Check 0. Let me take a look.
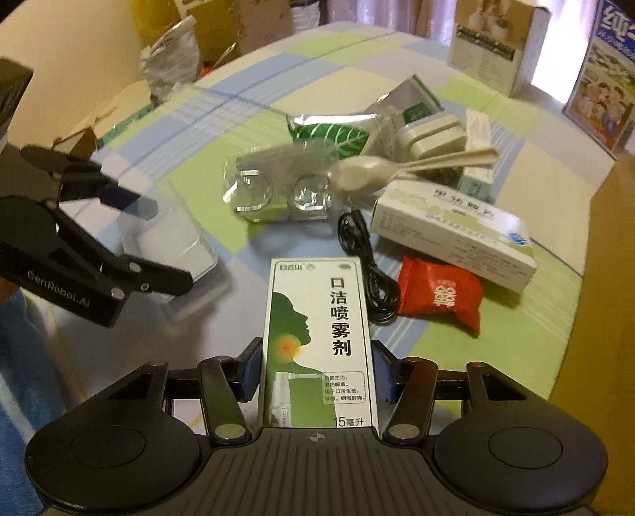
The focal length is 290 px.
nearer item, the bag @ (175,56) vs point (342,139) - point (342,139)
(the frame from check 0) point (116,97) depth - 1074 mm
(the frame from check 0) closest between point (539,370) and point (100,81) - point (539,370)
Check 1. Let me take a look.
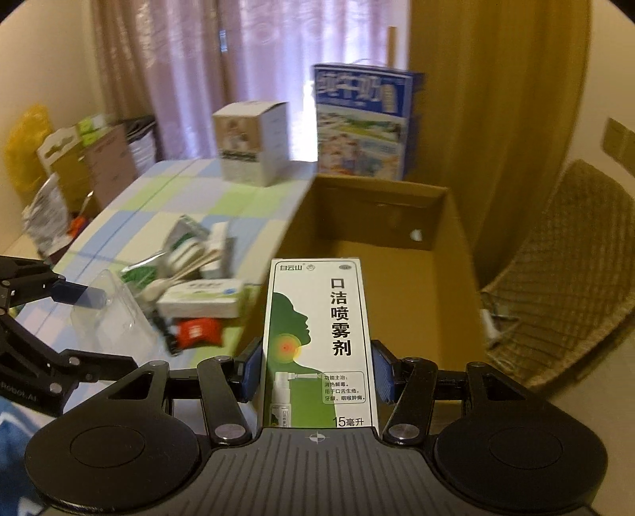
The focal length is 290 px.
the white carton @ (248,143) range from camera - 600 mm
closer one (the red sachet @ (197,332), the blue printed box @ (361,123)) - the red sachet
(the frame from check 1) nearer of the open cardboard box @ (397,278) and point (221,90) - the open cardboard box @ (397,278)
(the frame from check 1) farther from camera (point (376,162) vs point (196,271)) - point (376,162)
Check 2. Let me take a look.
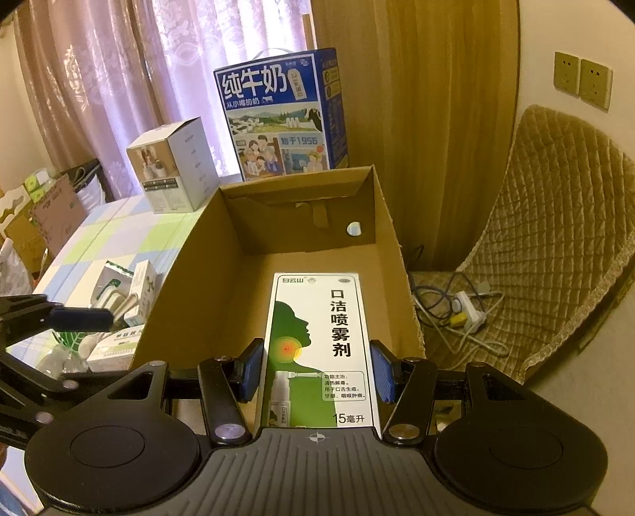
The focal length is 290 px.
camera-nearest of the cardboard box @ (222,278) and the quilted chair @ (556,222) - the cardboard box
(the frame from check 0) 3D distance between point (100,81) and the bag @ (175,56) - 647 mm
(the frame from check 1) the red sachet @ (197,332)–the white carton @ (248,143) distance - 432 mm
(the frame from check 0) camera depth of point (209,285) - 211 mm
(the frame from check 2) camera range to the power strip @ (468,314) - 664 mm
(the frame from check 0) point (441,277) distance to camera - 180 mm
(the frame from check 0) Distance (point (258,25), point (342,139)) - 1126 mm
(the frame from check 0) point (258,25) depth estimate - 868 mm
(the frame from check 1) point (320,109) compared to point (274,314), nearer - point (274,314)
